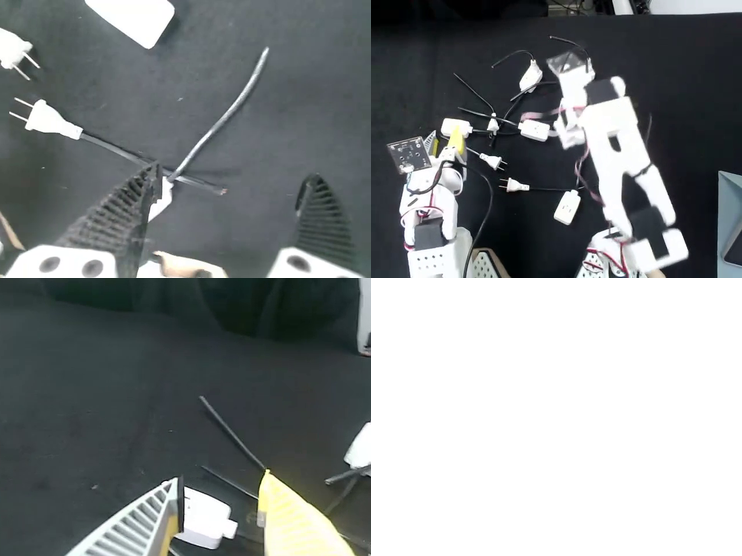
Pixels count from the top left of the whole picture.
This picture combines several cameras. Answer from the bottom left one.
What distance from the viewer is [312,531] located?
9.4 cm

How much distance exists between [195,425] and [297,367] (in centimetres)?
15.9

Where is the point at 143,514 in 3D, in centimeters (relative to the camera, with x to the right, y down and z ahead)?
(-1.3, 3.1, 11.0)

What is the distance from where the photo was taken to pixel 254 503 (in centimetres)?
25.8

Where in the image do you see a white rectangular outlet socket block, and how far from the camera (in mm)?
[207, 523], 223 mm

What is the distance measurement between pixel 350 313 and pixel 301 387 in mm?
190

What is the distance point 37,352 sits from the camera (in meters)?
0.365

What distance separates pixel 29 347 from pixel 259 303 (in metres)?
0.286

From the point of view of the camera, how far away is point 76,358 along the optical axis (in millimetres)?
366

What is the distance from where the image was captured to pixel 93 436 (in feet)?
0.955

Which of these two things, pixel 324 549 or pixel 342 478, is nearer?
pixel 324 549

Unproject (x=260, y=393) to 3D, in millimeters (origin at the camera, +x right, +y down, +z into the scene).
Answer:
(77, -24, 354)

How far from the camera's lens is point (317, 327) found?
483 millimetres

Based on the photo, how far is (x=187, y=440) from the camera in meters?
0.298

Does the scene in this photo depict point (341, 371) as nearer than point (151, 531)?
No

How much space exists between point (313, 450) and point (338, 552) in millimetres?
231

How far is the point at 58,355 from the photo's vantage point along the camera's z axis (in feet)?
1.197

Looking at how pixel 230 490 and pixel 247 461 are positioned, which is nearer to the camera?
pixel 230 490
